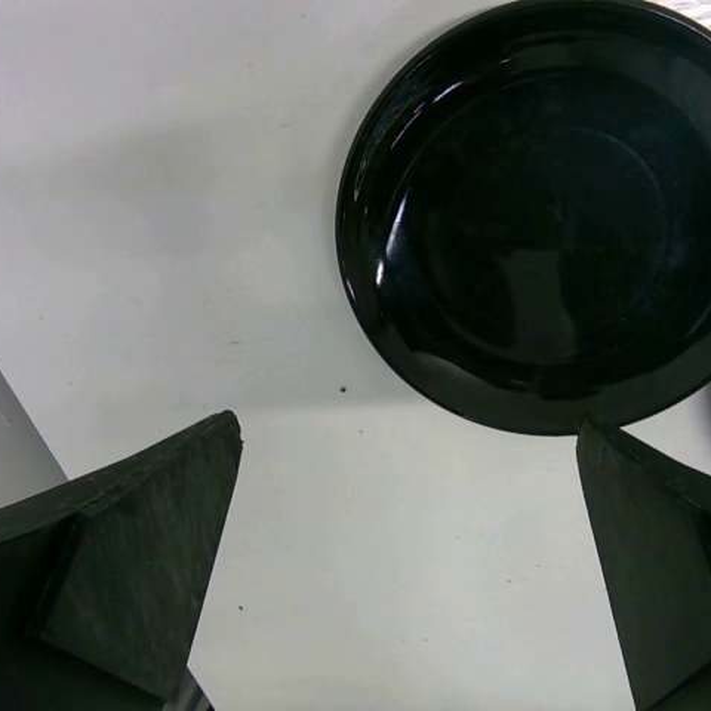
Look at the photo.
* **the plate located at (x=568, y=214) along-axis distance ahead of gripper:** 3.4 in
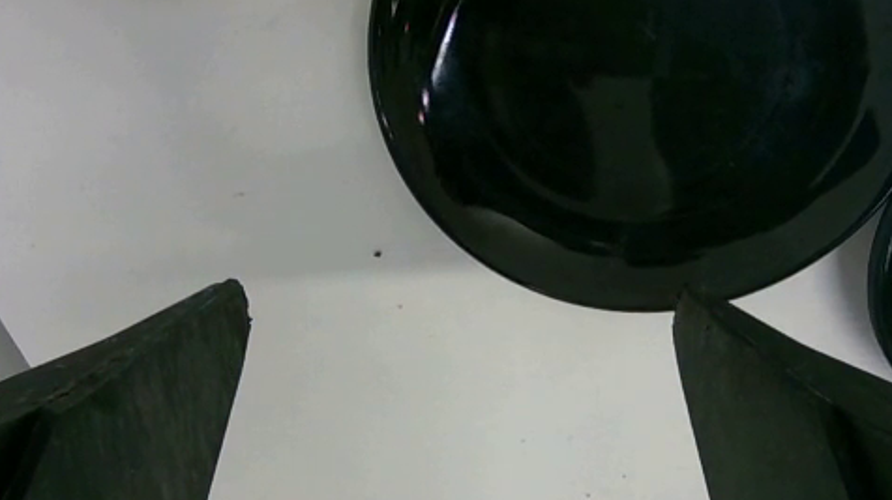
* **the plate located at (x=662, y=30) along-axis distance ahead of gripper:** 3.4 in
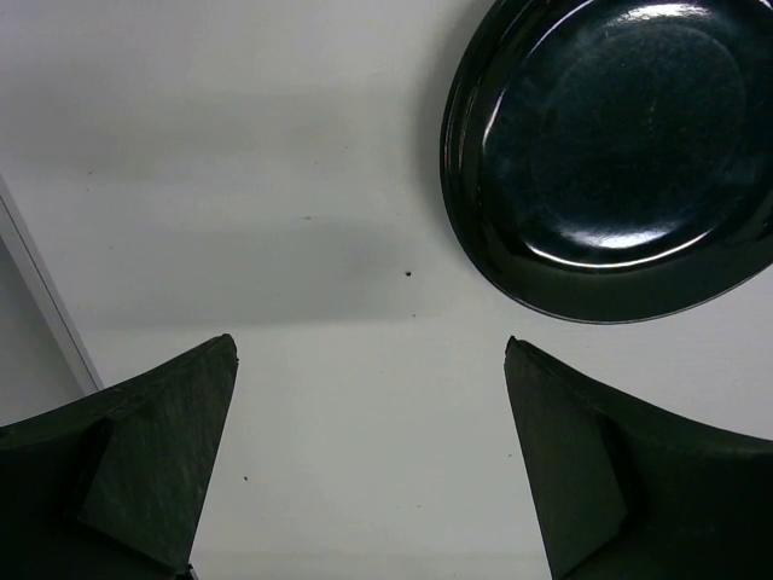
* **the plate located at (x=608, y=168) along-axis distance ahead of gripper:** 2.9 in
